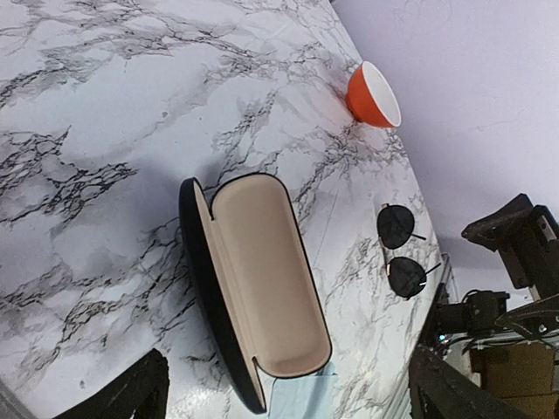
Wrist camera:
[request] For alignment with the orange bowl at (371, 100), what lateral step should the arm take?
[reply] Probably 122 millimetres right.
[request] In the wrist view, how should the gripper be shifted to sit in line with the marble?
[reply] Jog 119 millimetres left and 88 millimetres up.
[request] Where does the light blue cloth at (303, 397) sit relative to the end effector, in its frame, along all three axes?
[reply] 16 millimetres right, 167 millimetres down and 85 millimetres forward, gripper frame.
[request] How far away along the pointing direction is the orange bowl from the gripper fingertips?
[reply] Around 360 millimetres forward.
[request] Find how much the orange bowl is above or below the end effector axis, per the wrist camera.
[reply] Around 75 millimetres up, I think.
[request] Is the case sitting left or right of the fingertips?
[reply] Left, judging by the image.
